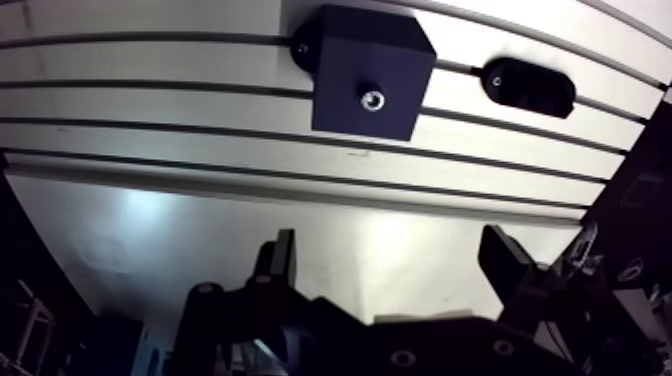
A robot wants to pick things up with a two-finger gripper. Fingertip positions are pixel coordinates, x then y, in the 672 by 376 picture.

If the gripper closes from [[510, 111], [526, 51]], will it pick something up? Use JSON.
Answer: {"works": true}

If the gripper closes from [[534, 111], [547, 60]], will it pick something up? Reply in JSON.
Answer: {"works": true}

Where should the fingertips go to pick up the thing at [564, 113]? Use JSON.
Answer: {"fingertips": [[523, 118], [539, 49]]}

